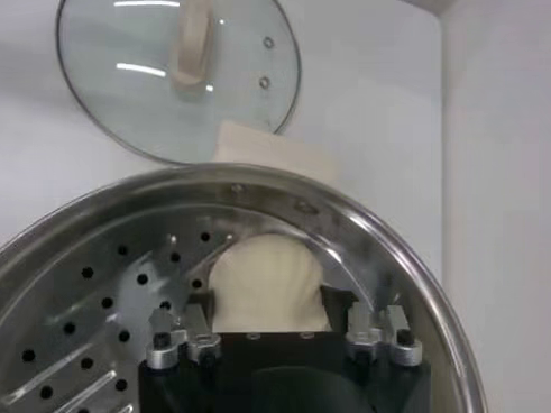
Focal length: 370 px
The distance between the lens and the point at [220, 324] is twenty-two centimetres.
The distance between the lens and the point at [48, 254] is twenty centimetres.
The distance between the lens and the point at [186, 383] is thirteen centimetres.
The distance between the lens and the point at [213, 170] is twenty-three centimetres.
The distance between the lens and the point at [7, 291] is eighteen centimetres.
